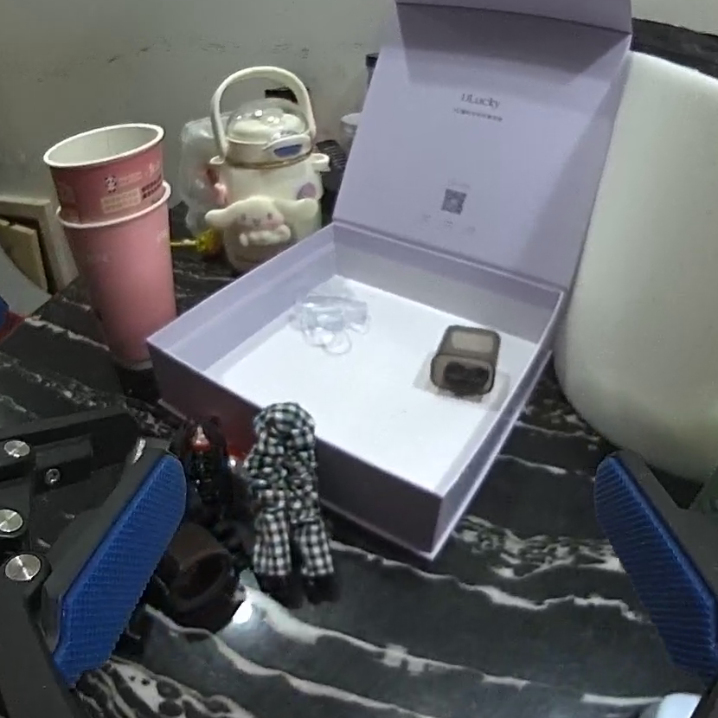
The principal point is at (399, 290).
- where is the checked scrunchie relative to the camera? answer as x, y, z in m, using x right, y forward, z up.
= (-0.053, 0.255, -0.096)
